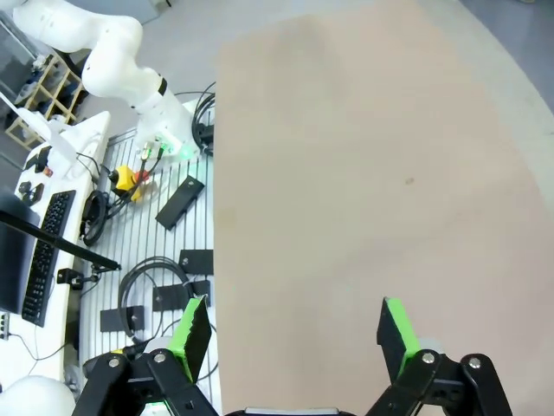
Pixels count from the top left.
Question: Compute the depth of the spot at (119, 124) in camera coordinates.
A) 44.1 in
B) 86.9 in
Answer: B)

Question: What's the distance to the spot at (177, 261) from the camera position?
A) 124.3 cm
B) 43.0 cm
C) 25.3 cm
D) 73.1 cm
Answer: D)

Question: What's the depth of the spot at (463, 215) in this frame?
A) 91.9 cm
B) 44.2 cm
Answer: B)

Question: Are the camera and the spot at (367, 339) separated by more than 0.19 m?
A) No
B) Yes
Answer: B)

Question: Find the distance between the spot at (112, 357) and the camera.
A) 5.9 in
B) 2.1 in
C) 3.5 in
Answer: C)

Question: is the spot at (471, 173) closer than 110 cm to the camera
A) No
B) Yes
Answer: B)

